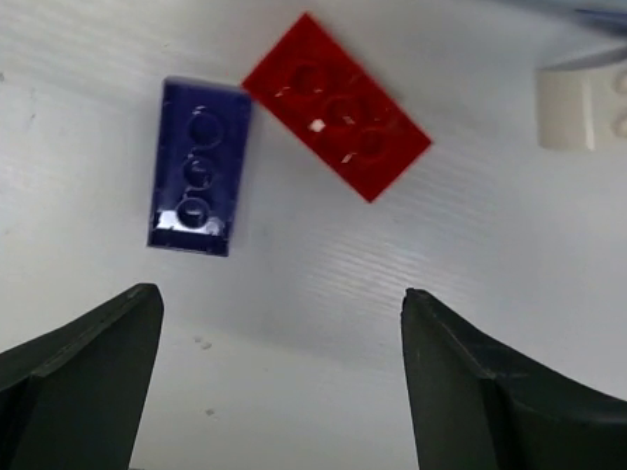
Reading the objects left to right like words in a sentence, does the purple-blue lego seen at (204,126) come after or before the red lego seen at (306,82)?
Before
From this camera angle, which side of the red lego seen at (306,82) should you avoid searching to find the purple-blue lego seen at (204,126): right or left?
Right
